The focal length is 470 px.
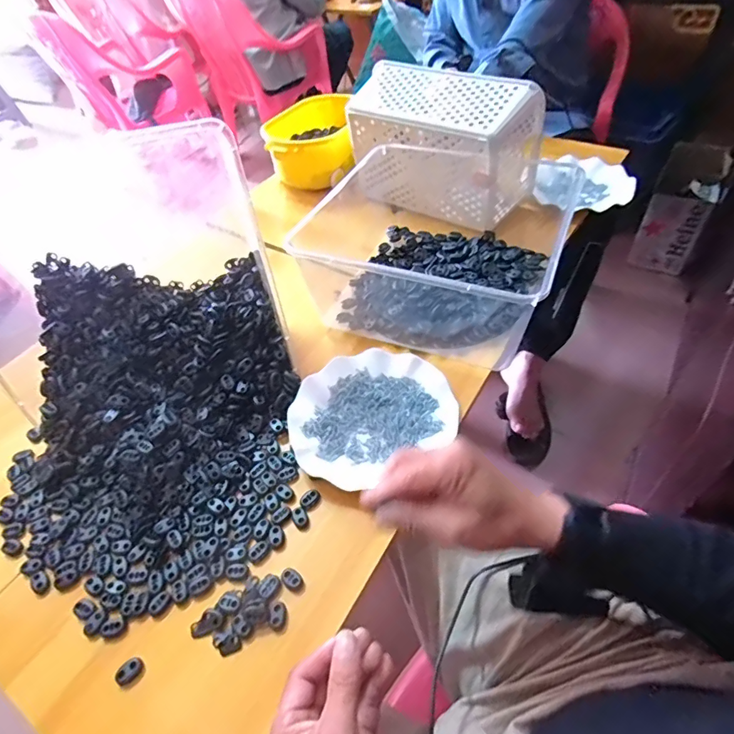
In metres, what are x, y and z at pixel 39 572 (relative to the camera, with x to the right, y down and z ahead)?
(-0.318, 0.199, 0.453)

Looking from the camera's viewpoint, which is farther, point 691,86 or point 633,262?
point 633,262

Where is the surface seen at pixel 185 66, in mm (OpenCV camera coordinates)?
(-699, -1156, 1791)

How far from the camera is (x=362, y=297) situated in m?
0.665

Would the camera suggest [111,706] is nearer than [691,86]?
Yes

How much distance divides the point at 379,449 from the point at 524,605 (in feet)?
0.699

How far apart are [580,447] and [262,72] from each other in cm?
172.3

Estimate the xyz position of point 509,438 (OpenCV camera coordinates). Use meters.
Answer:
(0.318, 0.158, 1.039)

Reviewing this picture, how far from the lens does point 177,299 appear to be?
579 millimetres

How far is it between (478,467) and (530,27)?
1044 mm

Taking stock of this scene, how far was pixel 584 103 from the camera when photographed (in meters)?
1.158

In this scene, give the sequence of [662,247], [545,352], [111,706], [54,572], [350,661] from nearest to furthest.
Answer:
[350,661] < [111,706] < [54,572] < [545,352] < [662,247]

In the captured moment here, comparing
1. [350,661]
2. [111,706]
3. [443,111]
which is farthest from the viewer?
[443,111]

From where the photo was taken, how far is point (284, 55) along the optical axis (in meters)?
1.763

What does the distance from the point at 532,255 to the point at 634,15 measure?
3.436 feet

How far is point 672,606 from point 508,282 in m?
0.437

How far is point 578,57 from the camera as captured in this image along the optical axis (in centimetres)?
107.1

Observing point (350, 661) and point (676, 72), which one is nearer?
point (350, 661)

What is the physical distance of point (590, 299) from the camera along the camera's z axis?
4.387 feet

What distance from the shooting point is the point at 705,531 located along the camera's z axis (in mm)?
350

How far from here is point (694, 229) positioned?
1.323 metres

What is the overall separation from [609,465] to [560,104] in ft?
2.866

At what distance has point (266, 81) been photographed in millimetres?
1798
